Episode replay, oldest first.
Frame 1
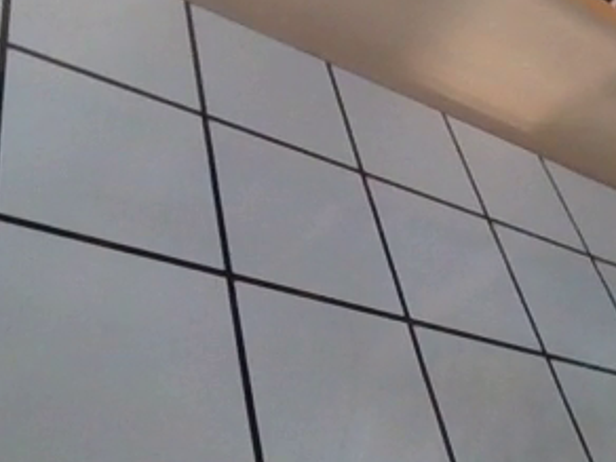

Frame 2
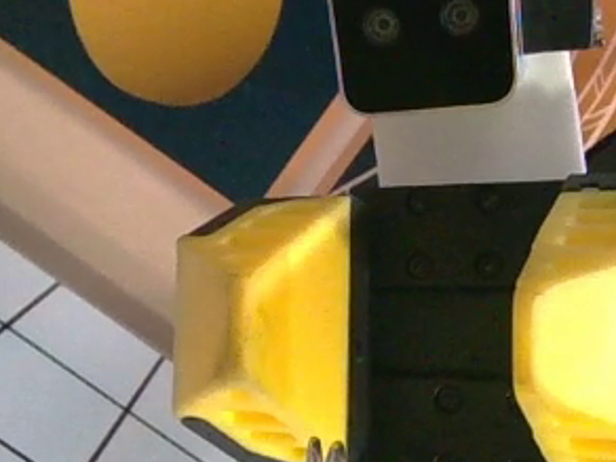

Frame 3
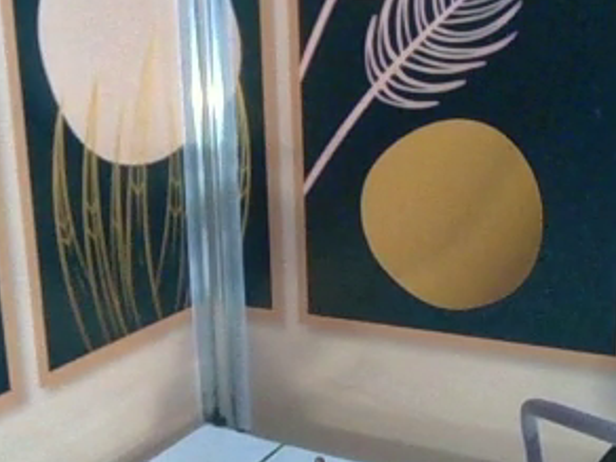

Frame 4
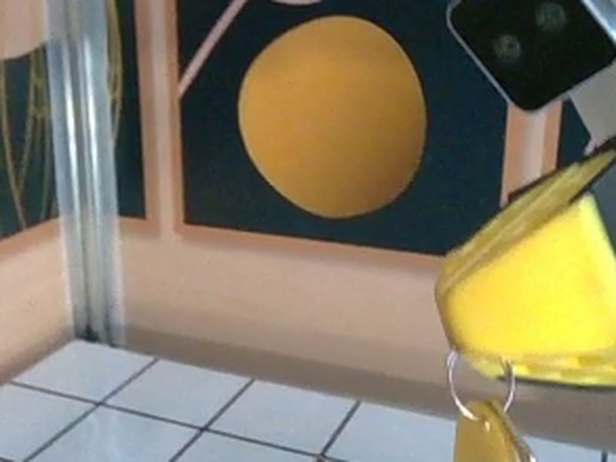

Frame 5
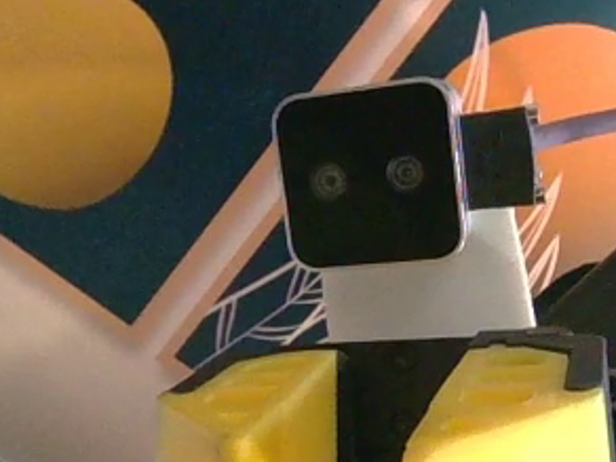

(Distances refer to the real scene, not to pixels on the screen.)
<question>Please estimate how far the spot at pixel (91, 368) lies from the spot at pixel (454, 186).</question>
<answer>approx. 53.1cm</answer>
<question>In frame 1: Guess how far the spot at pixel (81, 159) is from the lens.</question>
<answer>approx. 34.2cm</answer>
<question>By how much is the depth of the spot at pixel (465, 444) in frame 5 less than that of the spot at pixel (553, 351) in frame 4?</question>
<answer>6.8cm</answer>
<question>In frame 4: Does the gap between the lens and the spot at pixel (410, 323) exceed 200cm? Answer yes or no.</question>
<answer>no</answer>
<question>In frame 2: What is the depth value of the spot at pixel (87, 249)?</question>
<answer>approx. 73.7cm</answer>
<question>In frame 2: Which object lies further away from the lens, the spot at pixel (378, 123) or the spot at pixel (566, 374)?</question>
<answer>the spot at pixel (378, 123)</answer>
